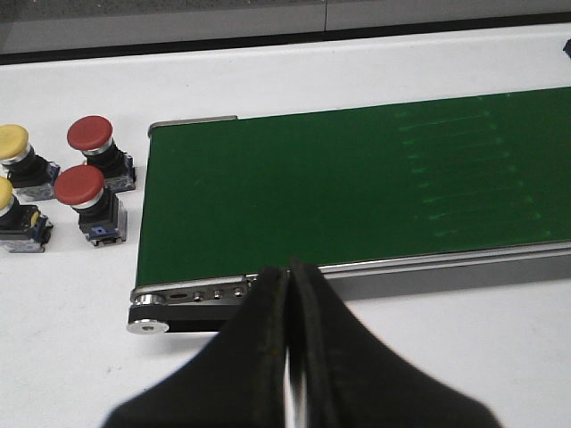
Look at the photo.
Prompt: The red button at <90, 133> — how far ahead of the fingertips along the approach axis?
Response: About 28 cm.

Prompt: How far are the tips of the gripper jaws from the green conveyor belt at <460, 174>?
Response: About 28 cm.

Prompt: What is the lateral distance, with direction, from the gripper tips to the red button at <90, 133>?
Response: Left 16 cm.

